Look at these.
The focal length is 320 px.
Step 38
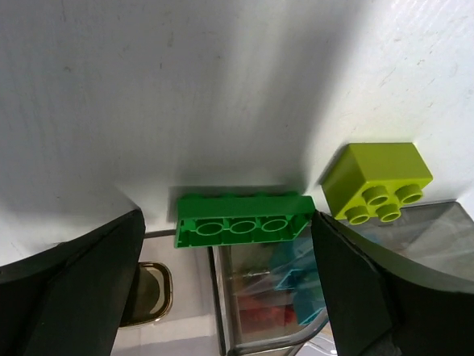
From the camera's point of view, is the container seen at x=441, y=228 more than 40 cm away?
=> No.
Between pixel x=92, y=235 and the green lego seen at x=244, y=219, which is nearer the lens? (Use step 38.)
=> Pixel x=92, y=235, I think.
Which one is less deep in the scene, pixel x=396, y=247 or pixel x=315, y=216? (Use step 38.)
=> Pixel x=315, y=216 is closer to the camera.
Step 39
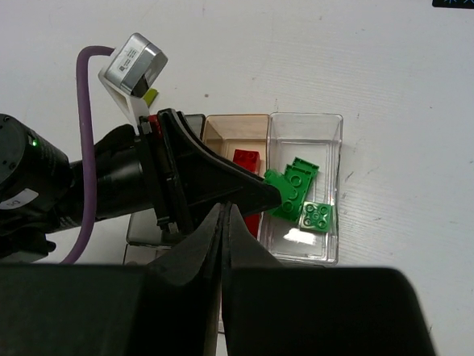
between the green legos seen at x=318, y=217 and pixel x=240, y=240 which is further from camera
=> My answer is the green legos seen at x=318, y=217.
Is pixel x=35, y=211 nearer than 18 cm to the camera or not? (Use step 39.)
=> No.
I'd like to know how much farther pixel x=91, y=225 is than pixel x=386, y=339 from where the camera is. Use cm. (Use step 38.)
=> That's about 8.3 cm.
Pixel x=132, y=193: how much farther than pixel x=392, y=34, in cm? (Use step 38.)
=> My estimate is 4.7 cm.
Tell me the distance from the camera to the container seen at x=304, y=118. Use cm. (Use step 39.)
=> Maybe 35.5 cm.
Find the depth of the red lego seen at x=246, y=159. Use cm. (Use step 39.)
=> Around 40.0 cm.
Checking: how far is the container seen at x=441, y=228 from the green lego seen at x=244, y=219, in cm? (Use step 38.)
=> Roughly 12.2 cm.
